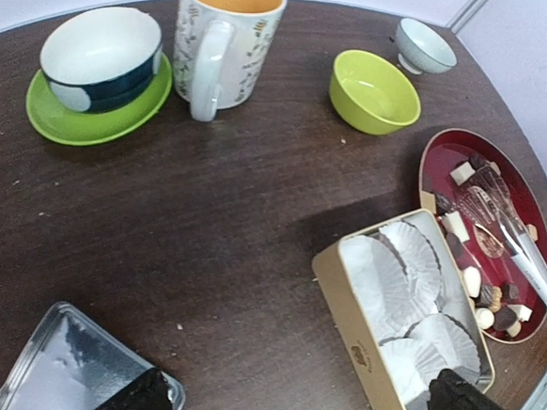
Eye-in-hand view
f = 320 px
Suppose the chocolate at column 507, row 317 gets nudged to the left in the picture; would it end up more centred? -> Yes.
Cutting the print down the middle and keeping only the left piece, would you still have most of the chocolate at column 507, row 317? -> No.
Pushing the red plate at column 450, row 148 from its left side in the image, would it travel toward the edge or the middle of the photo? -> The edge.
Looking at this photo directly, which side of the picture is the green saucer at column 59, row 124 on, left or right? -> Left.
